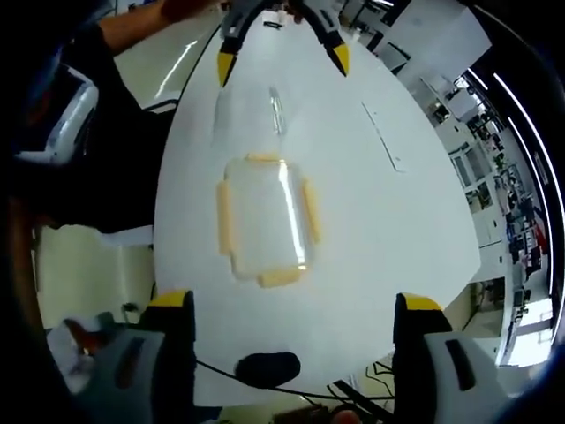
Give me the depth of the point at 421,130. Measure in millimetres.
It's roughly 654 millimetres from the lens.
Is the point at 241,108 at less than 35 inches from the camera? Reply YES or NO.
YES
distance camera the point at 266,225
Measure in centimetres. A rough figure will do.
About 30 centimetres from the camera.
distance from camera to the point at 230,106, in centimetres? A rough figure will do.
Somewhere near 36 centimetres.
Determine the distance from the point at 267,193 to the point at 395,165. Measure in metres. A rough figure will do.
I get 0.38 metres.
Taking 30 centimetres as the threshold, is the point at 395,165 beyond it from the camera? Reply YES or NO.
YES
